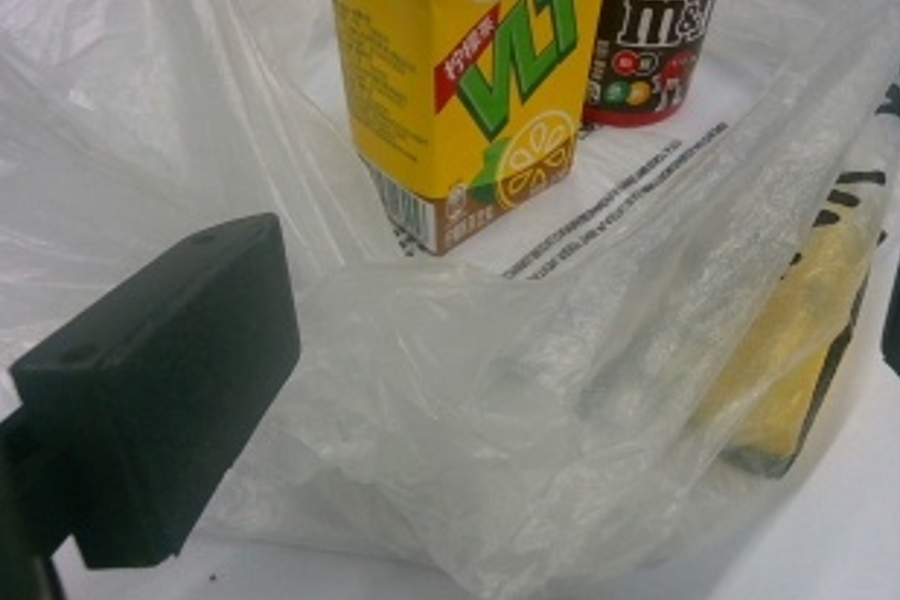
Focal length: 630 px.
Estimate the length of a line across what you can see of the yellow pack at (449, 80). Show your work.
Physical size ≈ 7.1 cm
Edge pixels: (345, 80), (583, 80)
Apparent size = 583 - 345 = 238 px
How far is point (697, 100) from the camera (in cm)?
26.6
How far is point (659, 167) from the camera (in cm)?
23.5
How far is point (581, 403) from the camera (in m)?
0.115
